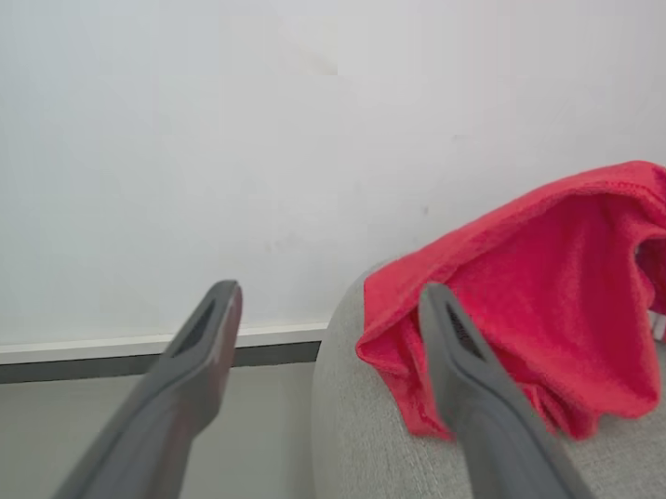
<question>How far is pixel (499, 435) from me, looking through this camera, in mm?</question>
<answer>About 70 mm</answer>
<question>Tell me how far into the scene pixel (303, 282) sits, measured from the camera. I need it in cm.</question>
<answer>About 64.2 cm</answer>
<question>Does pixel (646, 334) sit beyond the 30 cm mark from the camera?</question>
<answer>No</answer>
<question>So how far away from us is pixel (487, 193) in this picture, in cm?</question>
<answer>About 60.3 cm</answer>
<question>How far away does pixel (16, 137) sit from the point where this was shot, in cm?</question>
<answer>About 50.2 cm</answer>
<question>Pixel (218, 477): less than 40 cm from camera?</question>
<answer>No</answer>
